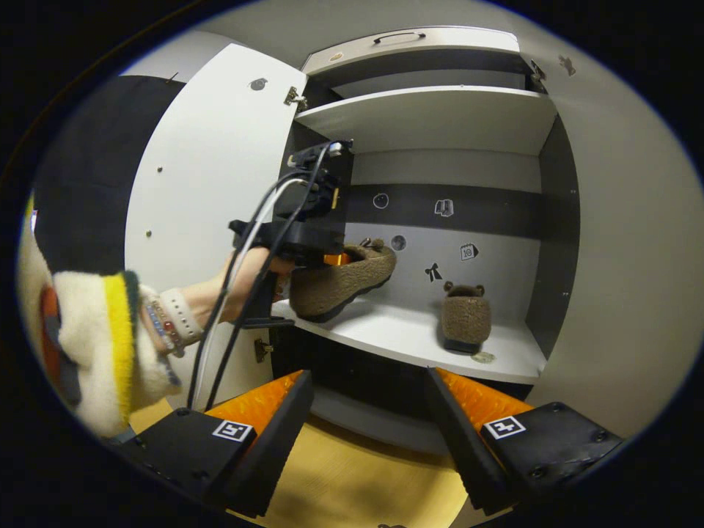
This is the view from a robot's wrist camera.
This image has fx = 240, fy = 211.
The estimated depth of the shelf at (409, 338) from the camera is 34.5 cm.
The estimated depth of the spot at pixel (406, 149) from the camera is 54.3 cm.
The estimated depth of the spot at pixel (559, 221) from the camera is 26.5 cm.
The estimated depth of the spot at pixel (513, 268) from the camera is 43.1 cm.
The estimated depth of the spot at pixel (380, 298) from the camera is 58.9 cm.
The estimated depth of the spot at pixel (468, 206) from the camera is 48.1 cm.
